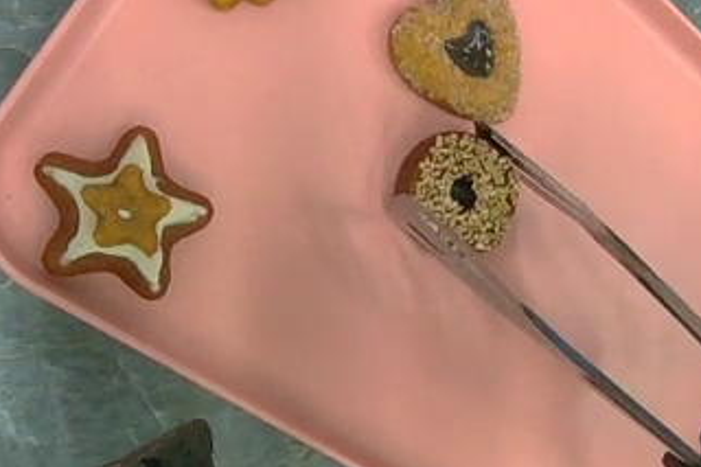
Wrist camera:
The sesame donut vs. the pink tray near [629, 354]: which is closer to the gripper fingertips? the sesame donut
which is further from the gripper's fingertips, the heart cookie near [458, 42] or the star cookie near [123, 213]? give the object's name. the heart cookie
